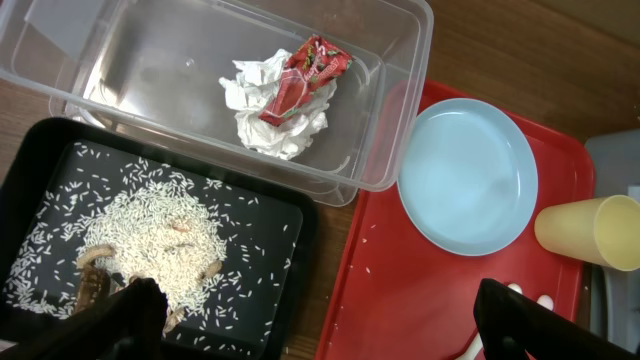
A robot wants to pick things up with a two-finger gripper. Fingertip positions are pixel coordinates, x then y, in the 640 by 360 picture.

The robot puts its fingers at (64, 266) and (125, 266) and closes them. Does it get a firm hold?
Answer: No

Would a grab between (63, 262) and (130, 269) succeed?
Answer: No

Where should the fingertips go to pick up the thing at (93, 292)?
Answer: [[70, 287], [118, 286]]

